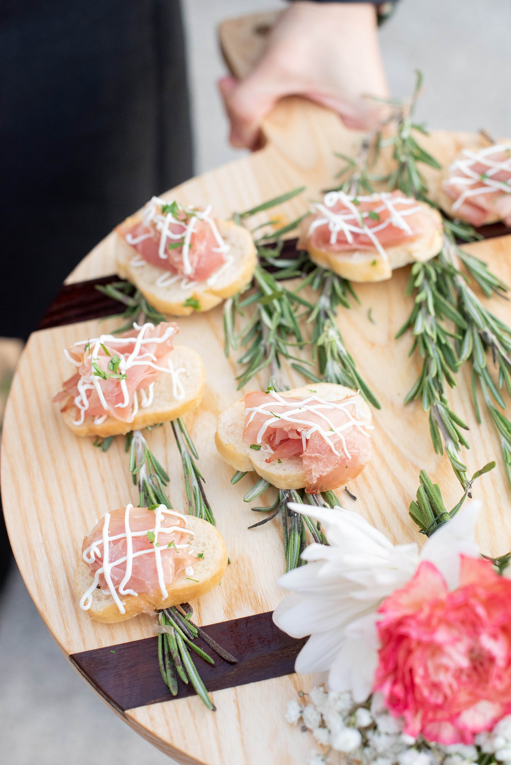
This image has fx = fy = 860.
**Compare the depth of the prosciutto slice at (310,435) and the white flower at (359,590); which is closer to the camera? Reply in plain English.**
Weighing the prosciutto slice at (310,435) against the white flower at (359,590) for camera distance, the nearer is the white flower.

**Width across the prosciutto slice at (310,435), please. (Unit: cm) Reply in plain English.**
To fit around the prosciutto slice at (310,435), the fingers should spread 3.6 centimetres.

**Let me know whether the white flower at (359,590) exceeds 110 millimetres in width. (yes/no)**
no

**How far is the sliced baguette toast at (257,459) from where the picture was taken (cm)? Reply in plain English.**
Seen from the camera, the sliced baguette toast at (257,459) lies at a depth of 34.8 centimetres.

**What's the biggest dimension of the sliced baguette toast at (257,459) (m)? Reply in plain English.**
In real life, the sliced baguette toast at (257,459) is about 0.062 metres long.

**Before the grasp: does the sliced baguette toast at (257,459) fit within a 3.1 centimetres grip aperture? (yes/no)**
no

